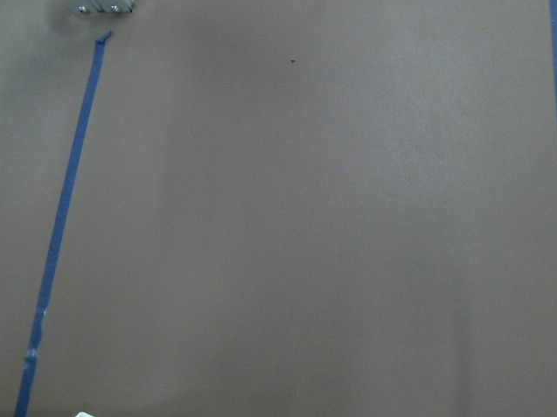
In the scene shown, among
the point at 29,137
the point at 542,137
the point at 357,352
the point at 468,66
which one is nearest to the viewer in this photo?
the point at 357,352

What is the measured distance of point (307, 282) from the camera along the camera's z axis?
305 mm

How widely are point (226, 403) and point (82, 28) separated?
368 mm

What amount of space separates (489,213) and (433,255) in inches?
2.08

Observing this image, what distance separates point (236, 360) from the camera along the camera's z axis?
0.977 ft

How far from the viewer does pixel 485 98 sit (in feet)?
1.059

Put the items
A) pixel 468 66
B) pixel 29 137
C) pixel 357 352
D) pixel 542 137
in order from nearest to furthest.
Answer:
pixel 357 352 < pixel 542 137 < pixel 468 66 < pixel 29 137

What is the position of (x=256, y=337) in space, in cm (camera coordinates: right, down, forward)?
(-1.6, 9.6, 30.0)

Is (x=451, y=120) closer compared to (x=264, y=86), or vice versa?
(x=451, y=120)

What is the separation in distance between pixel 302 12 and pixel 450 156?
186 millimetres

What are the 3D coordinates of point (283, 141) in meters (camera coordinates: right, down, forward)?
(0.004, -0.056, 0.337)

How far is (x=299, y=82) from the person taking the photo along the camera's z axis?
0.349 metres

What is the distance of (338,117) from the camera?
1.101 ft

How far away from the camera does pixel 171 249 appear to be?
1.070 ft

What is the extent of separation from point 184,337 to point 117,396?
0.065m

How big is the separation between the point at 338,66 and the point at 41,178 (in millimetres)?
279

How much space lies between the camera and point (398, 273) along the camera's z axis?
0.977 ft

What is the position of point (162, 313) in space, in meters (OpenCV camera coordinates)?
(-0.090, 0.081, 0.314)

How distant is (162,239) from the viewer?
329mm

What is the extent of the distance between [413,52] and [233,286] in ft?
0.802

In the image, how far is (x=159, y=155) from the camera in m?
0.349

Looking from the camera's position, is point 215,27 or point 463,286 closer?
point 463,286

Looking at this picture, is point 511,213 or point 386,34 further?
point 386,34
